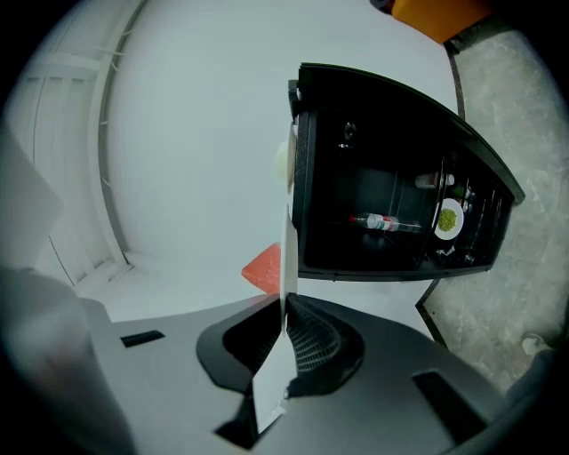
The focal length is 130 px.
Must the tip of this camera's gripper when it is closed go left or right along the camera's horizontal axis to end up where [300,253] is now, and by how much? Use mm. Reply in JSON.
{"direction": "right", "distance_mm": 40}

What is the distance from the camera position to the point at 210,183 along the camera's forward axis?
616mm

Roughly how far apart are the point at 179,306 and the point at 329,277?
3.601ft

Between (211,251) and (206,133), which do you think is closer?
(206,133)

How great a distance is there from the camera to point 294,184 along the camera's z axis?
24.6 cm

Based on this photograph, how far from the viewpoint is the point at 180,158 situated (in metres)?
0.581

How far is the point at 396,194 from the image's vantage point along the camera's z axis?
1.556ft

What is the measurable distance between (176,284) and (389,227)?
4.435 feet

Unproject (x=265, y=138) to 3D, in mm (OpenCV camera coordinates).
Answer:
(-85, -387, 513)

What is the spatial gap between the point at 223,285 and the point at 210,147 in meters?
0.838

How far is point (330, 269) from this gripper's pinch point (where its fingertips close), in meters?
0.225

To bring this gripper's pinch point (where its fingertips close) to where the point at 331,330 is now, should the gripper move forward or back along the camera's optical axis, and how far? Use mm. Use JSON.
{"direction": "back", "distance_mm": 47}

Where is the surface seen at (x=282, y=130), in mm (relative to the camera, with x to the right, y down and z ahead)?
(-12, -412, 493)

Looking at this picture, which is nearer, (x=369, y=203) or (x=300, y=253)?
(x=300, y=253)

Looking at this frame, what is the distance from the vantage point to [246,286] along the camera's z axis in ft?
2.643

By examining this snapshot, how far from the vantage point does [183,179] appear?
2.035 ft

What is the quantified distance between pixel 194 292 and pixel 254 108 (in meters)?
1.148

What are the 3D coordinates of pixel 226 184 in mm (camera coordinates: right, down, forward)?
(-288, -213, 609)

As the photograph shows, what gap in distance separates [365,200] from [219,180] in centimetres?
68.5

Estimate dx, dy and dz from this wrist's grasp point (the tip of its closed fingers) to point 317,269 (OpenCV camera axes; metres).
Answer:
(0.083, 0.044, 0.194)

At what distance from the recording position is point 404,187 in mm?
456

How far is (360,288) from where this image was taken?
686 millimetres

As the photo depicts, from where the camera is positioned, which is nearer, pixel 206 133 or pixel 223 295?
pixel 206 133

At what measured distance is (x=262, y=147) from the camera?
53.1cm

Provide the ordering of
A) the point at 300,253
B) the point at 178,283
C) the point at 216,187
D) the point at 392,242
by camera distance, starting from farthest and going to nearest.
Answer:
1. the point at 178,283
2. the point at 216,187
3. the point at 392,242
4. the point at 300,253

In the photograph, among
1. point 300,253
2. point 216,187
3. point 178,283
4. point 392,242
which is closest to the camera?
point 300,253

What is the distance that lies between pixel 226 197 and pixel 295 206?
19.69 inches
